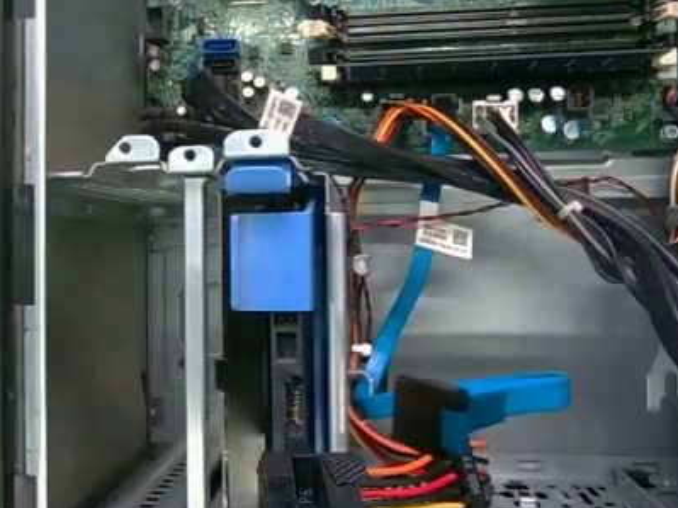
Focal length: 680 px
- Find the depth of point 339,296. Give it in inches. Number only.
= 7.4
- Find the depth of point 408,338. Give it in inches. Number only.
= 13.3
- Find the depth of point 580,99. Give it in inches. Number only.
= 12.1
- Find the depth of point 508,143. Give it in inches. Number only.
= 10.7
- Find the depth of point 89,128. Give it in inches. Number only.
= 8.6
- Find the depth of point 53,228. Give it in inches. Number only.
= 8.7
